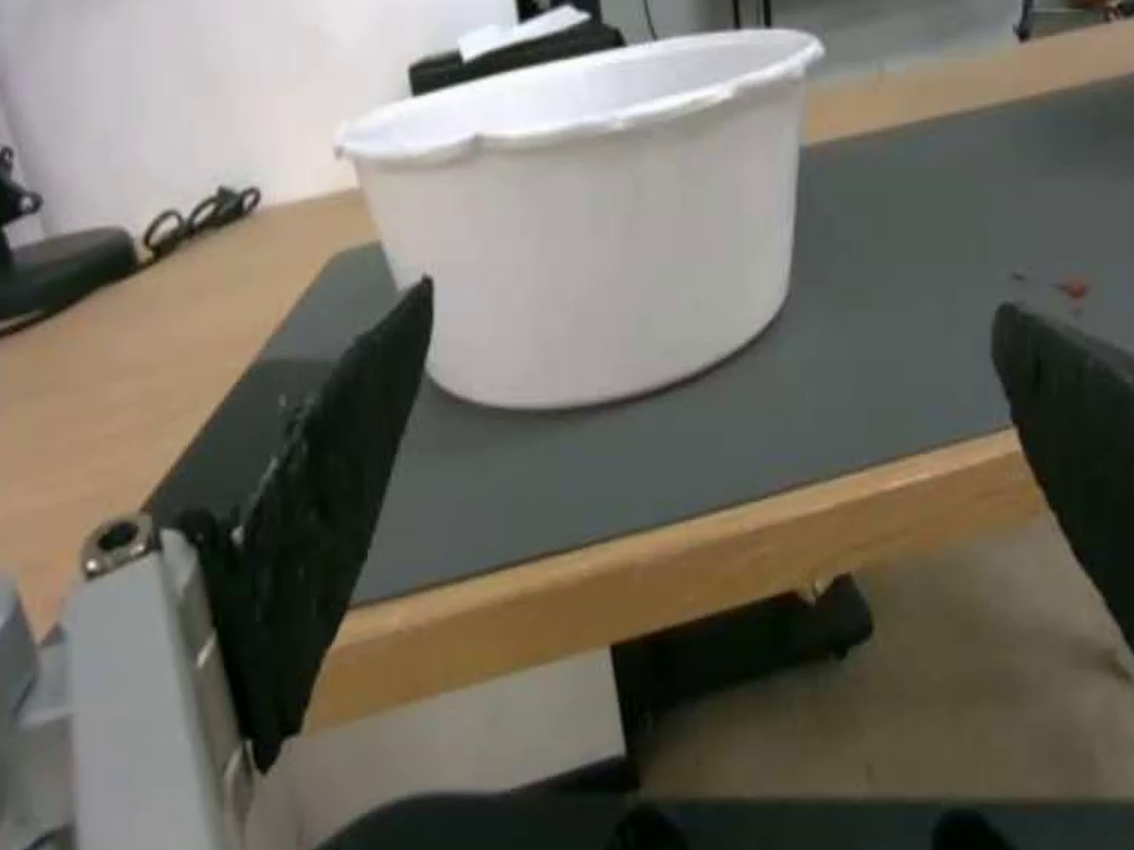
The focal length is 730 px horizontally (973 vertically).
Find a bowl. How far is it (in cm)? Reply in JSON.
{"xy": [593, 217], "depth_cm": 27.2}
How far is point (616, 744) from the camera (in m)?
1.116
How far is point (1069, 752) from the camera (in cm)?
106.8
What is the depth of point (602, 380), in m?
0.301
